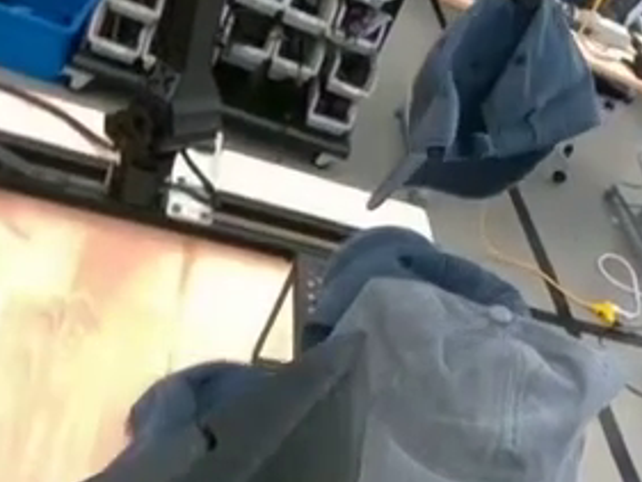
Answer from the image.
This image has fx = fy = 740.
lens-to-spot at (387, 284) distance:
48.8 centimetres
the spot at (364, 3) distance from lens:
236.3 centimetres
distance from camera to the spot at (464, 318):
48.5 centimetres
distance from the spot at (218, 161) to the spot at (387, 284):
51.6 centimetres
the spot at (622, 458) camera depth:
216.1 centimetres
the spot at (42, 350) depth estimate:
68.4 centimetres
front-most of the spot at (142, 92), the spot at (218, 161):
the spot at (142, 92)
